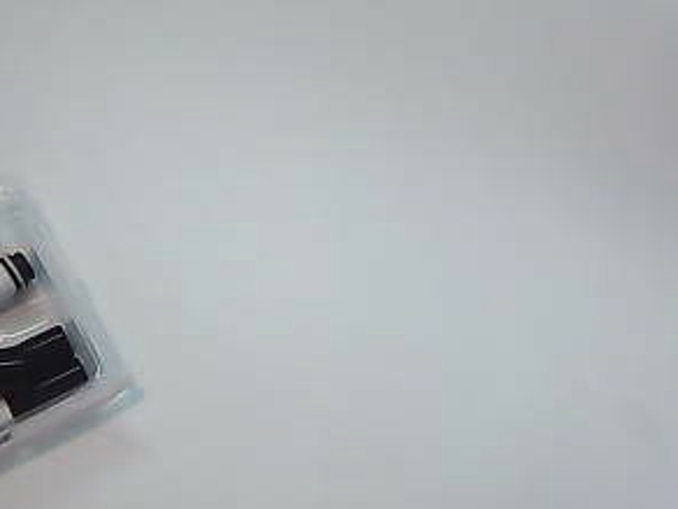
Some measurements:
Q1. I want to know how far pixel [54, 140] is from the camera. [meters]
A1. approximately 0.459 m

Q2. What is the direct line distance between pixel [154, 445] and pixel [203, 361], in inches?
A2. approximately 1.5 in

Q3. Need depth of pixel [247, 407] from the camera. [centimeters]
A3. approximately 41.5 cm

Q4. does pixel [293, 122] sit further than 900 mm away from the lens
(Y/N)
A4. N

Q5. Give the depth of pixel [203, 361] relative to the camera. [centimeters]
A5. approximately 42.1 cm

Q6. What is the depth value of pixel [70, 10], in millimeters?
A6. approximately 492 mm

